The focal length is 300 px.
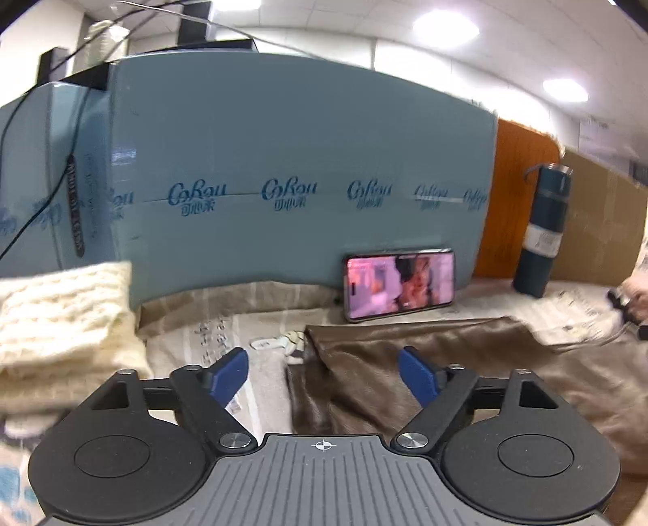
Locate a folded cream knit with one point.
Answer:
(61,319)

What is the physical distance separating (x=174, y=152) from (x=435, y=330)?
27.0 centimetres

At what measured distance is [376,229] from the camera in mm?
328

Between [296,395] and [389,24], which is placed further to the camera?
[389,24]

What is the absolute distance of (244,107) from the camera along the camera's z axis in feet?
0.75

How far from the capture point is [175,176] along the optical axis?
0.23 m

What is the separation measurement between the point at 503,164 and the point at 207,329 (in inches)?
18.55

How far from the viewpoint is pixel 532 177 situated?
1.303 feet

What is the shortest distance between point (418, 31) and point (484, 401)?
13.550 ft

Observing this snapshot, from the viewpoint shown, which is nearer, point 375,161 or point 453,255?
point 375,161

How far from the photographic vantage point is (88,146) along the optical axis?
0.24 m

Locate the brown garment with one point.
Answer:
(446, 359)

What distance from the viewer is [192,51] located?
190 mm

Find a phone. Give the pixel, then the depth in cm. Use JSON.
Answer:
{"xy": [399, 283], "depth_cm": 34.7}

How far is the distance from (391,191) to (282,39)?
13.536ft

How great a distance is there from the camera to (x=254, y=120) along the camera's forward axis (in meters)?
0.24

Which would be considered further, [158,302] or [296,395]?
[158,302]

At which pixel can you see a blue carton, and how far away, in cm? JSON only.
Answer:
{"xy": [284, 162], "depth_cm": 26.3}

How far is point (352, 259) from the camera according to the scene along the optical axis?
0.32 metres

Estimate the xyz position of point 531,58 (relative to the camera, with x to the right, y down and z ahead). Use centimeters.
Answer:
(246.4, -264.5, 227.0)

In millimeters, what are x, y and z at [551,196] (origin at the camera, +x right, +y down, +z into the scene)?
(347, -127, 362)
